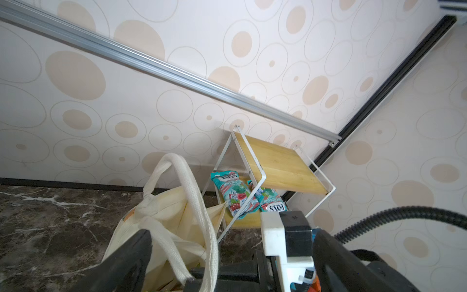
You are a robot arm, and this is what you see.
pointing line of jaws within 40 millimeters of the white strap at [211, 258]
A: Yes
B: No
B: No
How far must I push the gripper forward so the fingertips line up with the white strap at [211, 258]?
A: 75 millimeters
B: 35 millimeters
B: 35 millimeters
